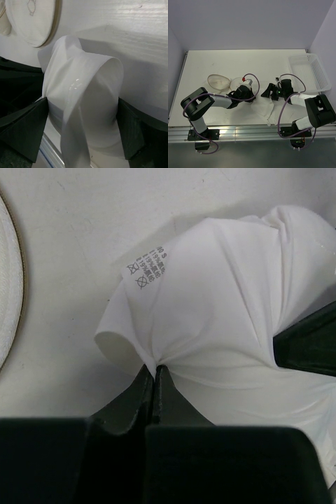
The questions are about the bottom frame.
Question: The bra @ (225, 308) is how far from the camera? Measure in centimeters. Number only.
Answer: 15.1

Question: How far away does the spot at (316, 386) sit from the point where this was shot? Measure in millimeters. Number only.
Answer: 190

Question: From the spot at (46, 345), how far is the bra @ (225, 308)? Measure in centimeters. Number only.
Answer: 9.5

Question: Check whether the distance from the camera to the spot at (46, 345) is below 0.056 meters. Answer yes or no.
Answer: no

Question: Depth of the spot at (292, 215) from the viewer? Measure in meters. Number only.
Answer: 0.166

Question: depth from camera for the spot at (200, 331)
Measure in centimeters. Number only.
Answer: 14.9

